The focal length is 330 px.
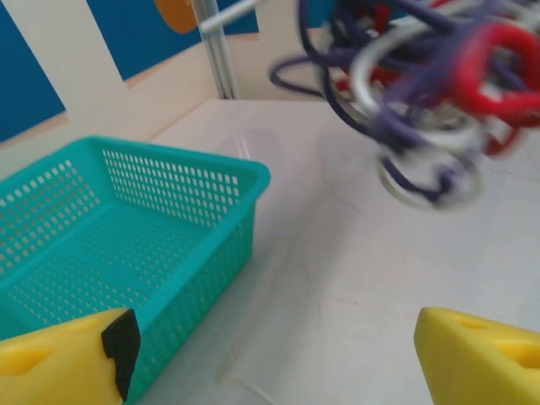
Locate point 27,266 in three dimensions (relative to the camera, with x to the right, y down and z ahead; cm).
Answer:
(-32.2, 8.5, 43.5)

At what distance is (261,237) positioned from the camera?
40.6 cm

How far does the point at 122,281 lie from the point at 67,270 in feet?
0.299

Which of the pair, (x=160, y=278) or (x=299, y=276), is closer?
(x=299, y=276)

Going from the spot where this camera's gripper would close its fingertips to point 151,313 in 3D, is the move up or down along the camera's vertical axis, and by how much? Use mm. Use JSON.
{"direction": "down", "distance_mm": 39}

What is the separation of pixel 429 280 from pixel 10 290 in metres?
0.485

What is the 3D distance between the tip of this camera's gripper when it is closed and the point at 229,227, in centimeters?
18.3

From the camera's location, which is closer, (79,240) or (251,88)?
(79,240)

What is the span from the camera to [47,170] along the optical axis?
0.453 m

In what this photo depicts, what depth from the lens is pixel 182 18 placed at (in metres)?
0.720

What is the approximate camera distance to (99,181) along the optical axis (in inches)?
19.70

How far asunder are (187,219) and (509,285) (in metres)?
0.356

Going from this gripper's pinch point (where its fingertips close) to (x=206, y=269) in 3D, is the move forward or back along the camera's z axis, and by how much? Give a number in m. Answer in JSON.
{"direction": "forward", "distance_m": 0.194}

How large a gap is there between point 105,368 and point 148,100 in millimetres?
681

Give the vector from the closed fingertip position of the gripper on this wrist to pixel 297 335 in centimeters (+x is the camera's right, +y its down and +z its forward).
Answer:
(2.3, 8.5, 20.5)

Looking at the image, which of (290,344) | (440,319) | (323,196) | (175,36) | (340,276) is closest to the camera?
(440,319)

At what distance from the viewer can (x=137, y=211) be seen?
48.9 cm

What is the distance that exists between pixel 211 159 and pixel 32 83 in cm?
34.8

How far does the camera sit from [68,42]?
0.529m

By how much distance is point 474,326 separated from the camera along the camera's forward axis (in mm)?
77

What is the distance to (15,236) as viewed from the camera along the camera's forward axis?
42.7 cm

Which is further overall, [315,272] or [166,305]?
[315,272]

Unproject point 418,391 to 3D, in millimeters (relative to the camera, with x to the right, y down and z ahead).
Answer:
(111, 142, 245)

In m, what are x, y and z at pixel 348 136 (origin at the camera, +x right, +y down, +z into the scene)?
(0.132, -0.111, 0.559)

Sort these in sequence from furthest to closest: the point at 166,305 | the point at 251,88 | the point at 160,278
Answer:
the point at 251,88
the point at 160,278
the point at 166,305

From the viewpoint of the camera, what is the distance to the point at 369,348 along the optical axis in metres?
0.278

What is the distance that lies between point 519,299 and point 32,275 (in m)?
0.540
